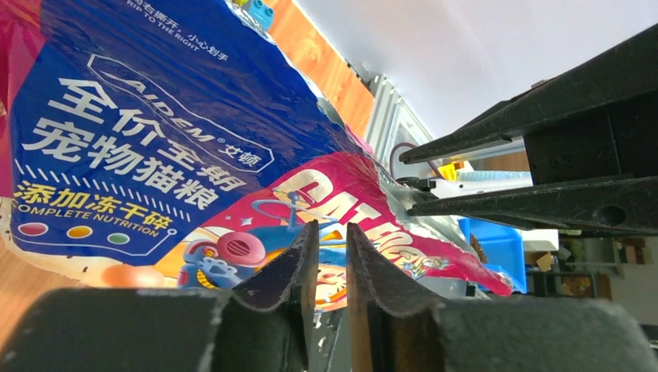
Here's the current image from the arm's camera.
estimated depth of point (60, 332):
1.2 in
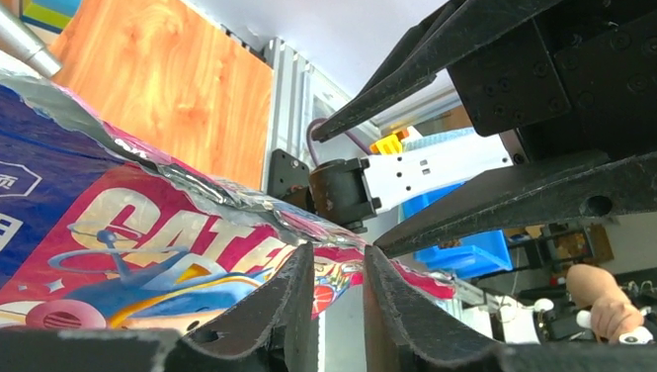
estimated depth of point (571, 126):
6.3 in
